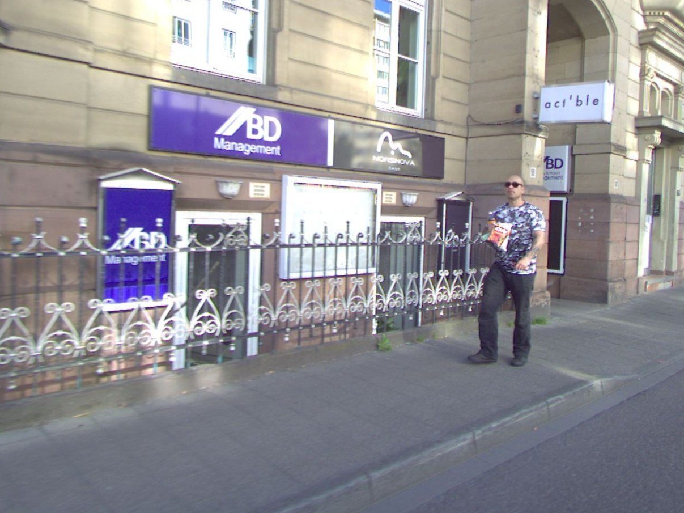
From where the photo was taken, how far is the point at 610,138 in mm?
9809

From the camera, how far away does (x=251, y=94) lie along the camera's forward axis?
18.6ft

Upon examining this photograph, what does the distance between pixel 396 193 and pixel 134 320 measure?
795 cm

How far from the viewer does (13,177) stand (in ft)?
13.3

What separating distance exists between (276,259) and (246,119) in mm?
1415

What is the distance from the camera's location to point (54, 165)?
425 cm

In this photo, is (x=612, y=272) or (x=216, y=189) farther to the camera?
(x=612, y=272)

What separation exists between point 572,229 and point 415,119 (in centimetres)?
443

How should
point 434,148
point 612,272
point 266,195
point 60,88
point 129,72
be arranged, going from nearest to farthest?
1. point 60,88
2. point 129,72
3. point 266,195
4. point 434,148
5. point 612,272

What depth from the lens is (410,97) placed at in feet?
26.7

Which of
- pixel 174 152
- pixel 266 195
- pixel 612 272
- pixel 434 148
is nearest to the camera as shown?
pixel 174 152

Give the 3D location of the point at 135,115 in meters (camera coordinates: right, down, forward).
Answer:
(-1.84, -1.20, 4.83)

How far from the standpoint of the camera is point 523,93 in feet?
25.3

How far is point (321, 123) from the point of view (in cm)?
630

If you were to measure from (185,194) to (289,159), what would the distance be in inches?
52.7

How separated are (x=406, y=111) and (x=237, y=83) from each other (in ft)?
9.70

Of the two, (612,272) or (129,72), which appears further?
(612,272)

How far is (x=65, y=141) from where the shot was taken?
433 cm

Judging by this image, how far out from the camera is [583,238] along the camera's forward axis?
10.1 metres

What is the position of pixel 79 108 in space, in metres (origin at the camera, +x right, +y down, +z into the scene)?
(-2.14, -1.16, 4.42)

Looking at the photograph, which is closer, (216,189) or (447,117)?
(216,189)

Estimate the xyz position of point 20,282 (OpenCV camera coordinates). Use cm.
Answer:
(-243, 18, 415)

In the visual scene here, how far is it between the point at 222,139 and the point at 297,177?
36.2 inches
